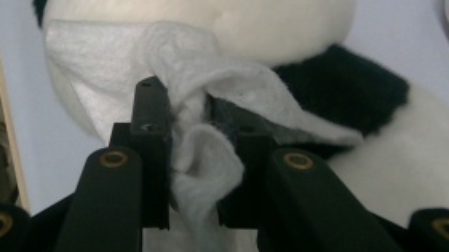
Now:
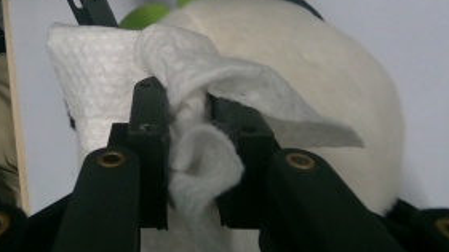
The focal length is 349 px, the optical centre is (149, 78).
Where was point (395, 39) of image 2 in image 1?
out of view
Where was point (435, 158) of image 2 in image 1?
[400, 51]
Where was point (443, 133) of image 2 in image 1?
[406, 28]
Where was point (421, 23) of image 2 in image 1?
out of view
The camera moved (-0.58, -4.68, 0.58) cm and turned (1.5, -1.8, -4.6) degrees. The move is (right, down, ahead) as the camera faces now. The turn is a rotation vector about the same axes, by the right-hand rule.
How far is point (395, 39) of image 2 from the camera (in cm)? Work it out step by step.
Match in image 1: out of view, so can't triangulate
Estimated depth ~ 23.2 cm
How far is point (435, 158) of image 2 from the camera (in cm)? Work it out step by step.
Match in image 1: (400, 51)
Lens distortion: small
Without the rotation = (400, 51) rotated by (-1.5, 1.8, 4.6) degrees = (418, 81)
Parallax in y = 81 - 158 = -77 px
Pixels from centre = 81 - 78 = 3 px
Depth = (focal length * move down - pixels from centre * move ahead) / parallax = (349 * (-4.68) - 3 * 0.58) / (-77) = (-1633.32 - 1.74) / (-77) = -1635.06 / (-77) = 21.2 cm
